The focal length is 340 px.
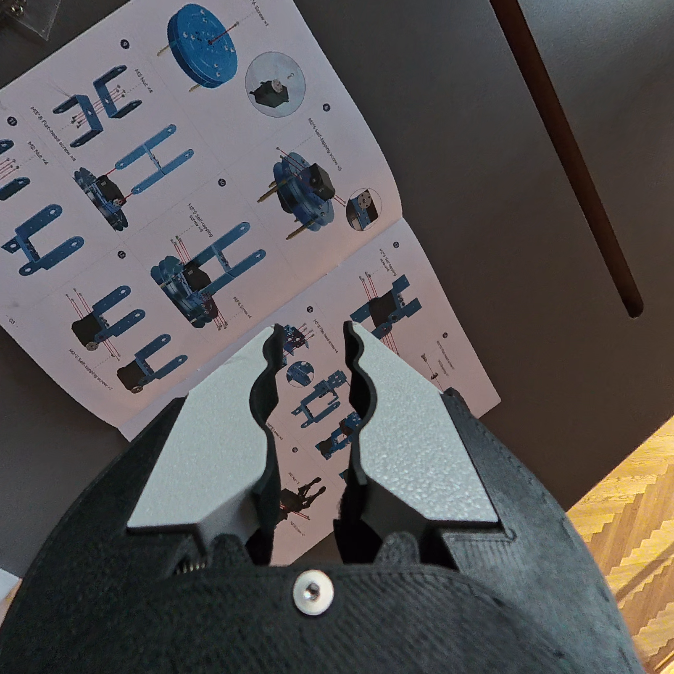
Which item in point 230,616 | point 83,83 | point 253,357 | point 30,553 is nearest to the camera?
point 230,616

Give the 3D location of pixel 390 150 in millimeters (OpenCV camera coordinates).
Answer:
(39, -142, 276)

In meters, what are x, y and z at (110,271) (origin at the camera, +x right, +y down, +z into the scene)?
(-0.159, -0.044, 0.230)

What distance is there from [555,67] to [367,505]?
38.3 cm

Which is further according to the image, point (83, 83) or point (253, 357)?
point (83, 83)

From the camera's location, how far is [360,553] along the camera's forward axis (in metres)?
0.33

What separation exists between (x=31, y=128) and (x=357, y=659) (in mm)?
309

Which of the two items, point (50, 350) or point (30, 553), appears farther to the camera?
point (30, 553)

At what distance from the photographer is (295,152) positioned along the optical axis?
0.807 ft

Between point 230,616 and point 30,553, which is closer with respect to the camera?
point 230,616

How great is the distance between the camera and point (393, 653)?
1.66 inches

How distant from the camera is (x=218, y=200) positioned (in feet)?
0.79

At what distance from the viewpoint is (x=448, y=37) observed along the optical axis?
273 mm

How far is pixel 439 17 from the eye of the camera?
269 millimetres

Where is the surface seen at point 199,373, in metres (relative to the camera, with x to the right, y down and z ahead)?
(-0.111, 0.031, 0.262)

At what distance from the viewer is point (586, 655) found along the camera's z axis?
46mm

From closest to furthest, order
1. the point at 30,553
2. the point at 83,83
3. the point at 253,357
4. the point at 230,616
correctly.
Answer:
the point at 230,616 < the point at 253,357 < the point at 83,83 < the point at 30,553

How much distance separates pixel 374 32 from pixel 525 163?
0.16 meters

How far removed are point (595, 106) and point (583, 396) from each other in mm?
275

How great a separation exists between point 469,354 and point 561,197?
16.1cm

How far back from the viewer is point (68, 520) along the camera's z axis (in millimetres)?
59

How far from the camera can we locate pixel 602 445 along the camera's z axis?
40.6 cm
